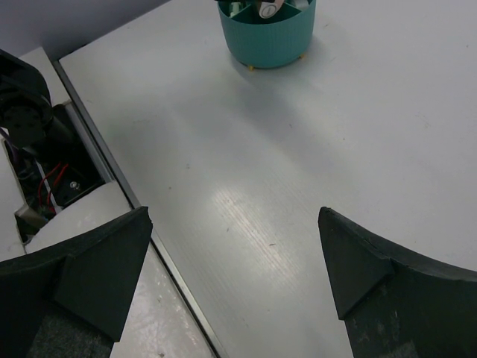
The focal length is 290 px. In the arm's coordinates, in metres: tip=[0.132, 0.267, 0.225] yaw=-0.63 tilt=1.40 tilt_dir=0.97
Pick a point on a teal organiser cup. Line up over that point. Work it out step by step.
Teal organiser cup: pixel (270, 42)
Where the gripper would land: (268, 286)
Error right in the image ≈ 0.019 m
Error up in the image ≈ 0.320 m
Image right, in the arm's axes = (cos(yaw), sin(yaw)) = (cos(-0.63), sin(-0.63)) = (0.808, -0.589)
Image up, in the arm's axes = (-sin(yaw), cos(yaw)) = (0.589, 0.808)
Move = error right × image right + error up × image up = 0.019 × (0.808, -0.589) + 0.320 × (0.589, 0.808) = (0.204, 0.247) m
New position = tip + move = (0.132, 0.267) + (0.204, 0.247) = (0.336, 0.514) m
Distance to move = √(0.204² + 0.247²) = 0.320 m
Lined up before the move (within 0.02 m)? 0.320 ≥ 0.02, so no
